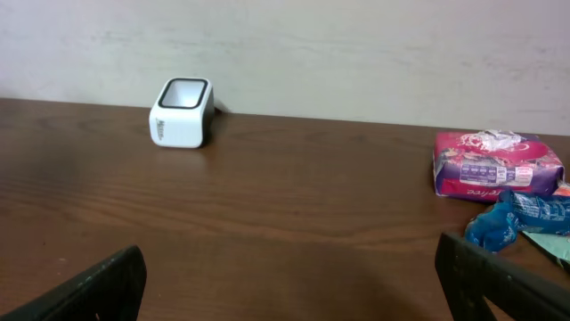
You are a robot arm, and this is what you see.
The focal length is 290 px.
What depth does the camera see the white scanner at? Use metres. Number only.
0.46

Find a pink packet. Give the pixel, then the depth in metres.
column 497, row 165, 0.35 m

Give the pixel coordinates of a blue packet.
column 525, row 218

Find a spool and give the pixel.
Not in frame.

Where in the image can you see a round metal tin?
Not in this picture.

